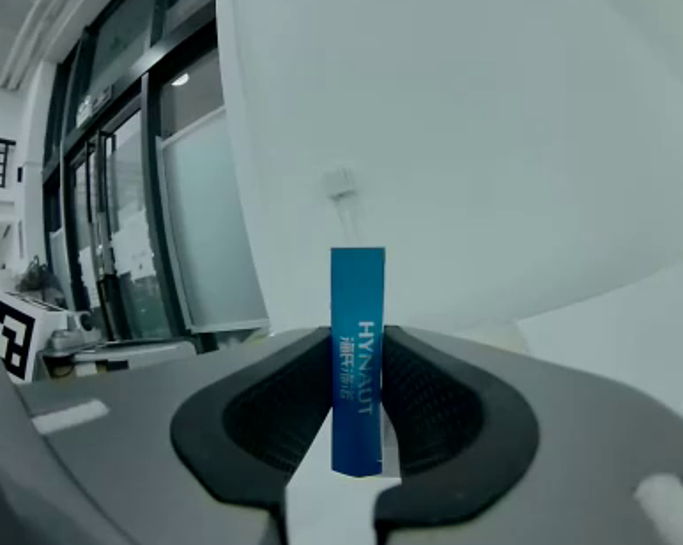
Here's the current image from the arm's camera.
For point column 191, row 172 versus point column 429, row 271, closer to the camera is point column 429, row 271.
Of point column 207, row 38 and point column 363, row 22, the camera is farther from point column 207, row 38.
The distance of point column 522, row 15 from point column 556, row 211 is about 66.8 centimeters.
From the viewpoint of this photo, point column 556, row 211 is 61.8 centimeters away.
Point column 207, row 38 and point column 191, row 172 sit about 95.2 centimeters from each other.
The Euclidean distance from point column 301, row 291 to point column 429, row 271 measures 41.5 centimeters.
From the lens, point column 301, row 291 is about 90.4 centimeters away.
